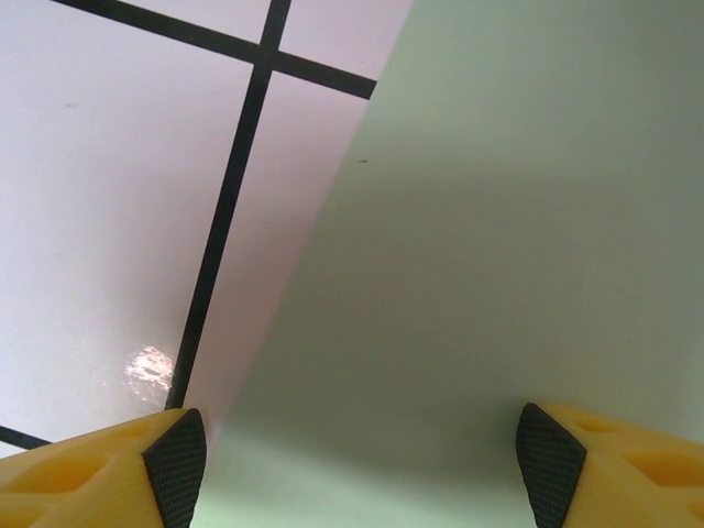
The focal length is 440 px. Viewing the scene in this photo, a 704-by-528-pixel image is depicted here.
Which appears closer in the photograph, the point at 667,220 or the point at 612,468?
the point at 612,468

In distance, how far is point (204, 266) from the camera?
9.5 centimetres

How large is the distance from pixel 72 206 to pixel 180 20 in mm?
46

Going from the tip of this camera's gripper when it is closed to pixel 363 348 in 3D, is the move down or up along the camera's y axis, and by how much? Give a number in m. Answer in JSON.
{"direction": "up", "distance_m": 0.017}

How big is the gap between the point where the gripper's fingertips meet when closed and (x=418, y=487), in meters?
0.02

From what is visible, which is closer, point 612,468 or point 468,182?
point 612,468

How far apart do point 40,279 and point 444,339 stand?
92 mm

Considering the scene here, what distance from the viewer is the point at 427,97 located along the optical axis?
87 millimetres

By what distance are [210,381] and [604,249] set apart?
0.09 m

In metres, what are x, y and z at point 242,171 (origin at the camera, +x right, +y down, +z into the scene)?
(-0.023, -0.021, 0.091)

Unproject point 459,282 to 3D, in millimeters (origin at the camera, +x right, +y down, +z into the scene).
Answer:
(23, 3, 92)

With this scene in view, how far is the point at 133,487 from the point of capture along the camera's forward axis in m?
0.07

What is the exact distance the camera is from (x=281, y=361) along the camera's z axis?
0.318ft

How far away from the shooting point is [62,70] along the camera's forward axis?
9.0 centimetres

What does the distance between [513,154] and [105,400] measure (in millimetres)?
106

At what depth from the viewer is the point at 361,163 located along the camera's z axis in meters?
0.09

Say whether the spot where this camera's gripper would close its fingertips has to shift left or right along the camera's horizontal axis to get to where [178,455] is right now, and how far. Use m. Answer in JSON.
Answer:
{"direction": "left", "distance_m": 0.035}

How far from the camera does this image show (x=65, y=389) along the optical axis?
101mm

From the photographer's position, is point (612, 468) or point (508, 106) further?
point (508, 106)

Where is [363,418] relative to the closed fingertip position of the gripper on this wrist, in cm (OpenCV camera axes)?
(0.1, -0.1, 0.5)

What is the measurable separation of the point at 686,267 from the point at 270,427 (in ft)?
0.31

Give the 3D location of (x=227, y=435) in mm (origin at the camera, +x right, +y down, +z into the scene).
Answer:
(-29, 39, 100)

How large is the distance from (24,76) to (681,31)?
0.13m

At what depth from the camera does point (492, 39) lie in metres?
0.08

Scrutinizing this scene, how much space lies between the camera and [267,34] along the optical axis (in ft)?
0.28
